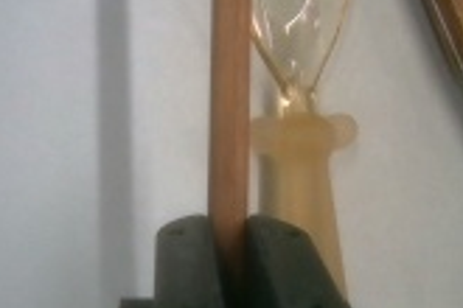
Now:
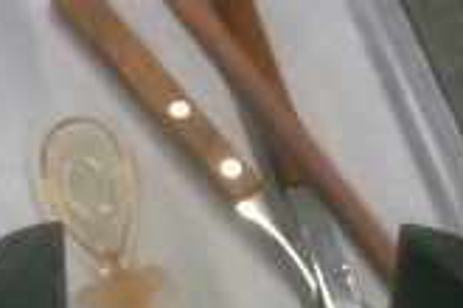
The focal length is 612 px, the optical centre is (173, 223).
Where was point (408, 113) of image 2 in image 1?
out of view
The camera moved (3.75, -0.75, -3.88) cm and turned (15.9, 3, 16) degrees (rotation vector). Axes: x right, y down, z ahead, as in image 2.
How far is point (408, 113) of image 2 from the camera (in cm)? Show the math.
Same point in image 1: out of view, so can't triangulate
Estimated depth: about 23.7 cm
